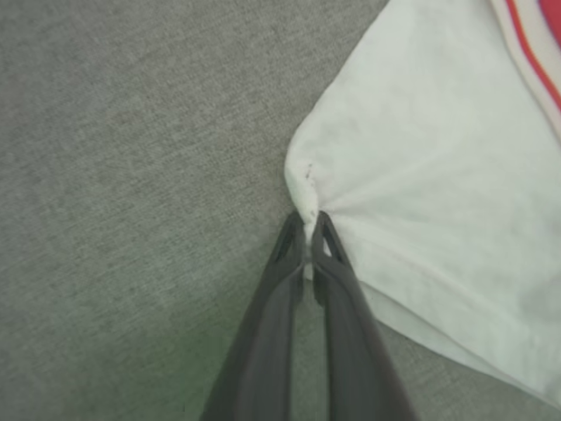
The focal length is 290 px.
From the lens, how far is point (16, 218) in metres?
0.096

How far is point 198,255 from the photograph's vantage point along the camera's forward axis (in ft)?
0.313

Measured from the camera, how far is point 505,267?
0.319 ft

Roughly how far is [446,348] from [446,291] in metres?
0.021

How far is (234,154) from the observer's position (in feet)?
0.314

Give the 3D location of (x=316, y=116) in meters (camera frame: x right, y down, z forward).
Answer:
(0.012, -0.032, 0.094)

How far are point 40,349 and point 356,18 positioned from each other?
0.513ft

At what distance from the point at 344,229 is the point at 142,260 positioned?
0.221 ft

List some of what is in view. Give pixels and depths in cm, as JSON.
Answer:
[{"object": "white sleeve", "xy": [449, 193], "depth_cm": 9.7}]

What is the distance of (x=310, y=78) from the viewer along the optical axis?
9.6 centimetres

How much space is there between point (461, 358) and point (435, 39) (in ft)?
0.378

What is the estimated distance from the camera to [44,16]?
0.324ft

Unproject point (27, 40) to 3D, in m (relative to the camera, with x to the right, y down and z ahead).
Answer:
(-0.089, -0.060, 0.098)

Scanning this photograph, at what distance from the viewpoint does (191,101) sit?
0.096 meters

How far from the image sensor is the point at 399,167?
9.6 centimetres
